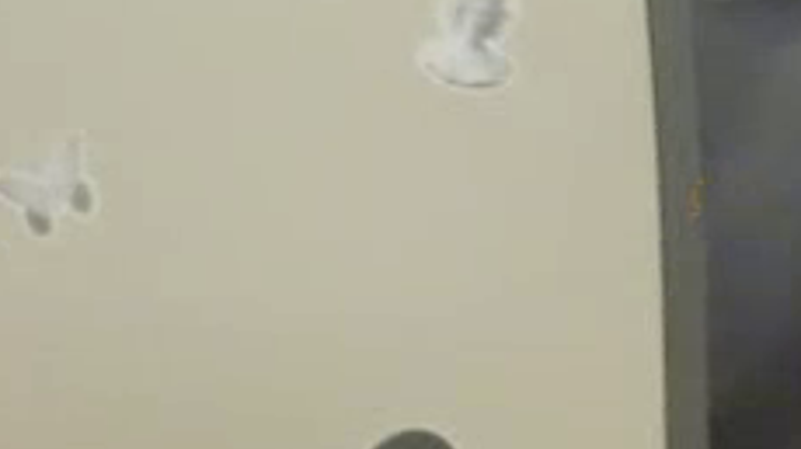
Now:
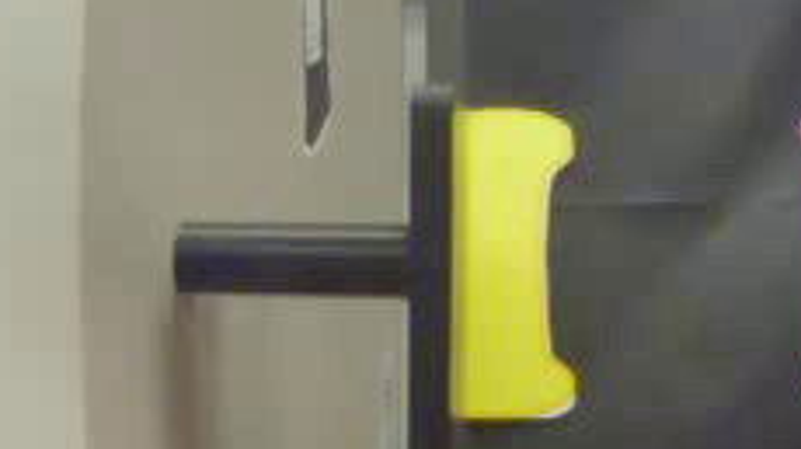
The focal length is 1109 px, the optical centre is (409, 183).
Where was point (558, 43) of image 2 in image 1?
out of view
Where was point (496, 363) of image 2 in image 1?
hidden
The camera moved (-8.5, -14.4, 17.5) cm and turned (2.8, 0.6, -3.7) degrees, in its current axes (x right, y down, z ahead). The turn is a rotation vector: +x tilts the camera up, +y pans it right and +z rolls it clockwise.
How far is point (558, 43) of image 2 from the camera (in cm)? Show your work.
In image 1: out of view, so can't triangulate
Depth by eye ≈ 93.4 cm
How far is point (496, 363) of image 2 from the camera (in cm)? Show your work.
In image 1: hidden, so can't triangulate
Depth by eye ≈ 91.0 cm
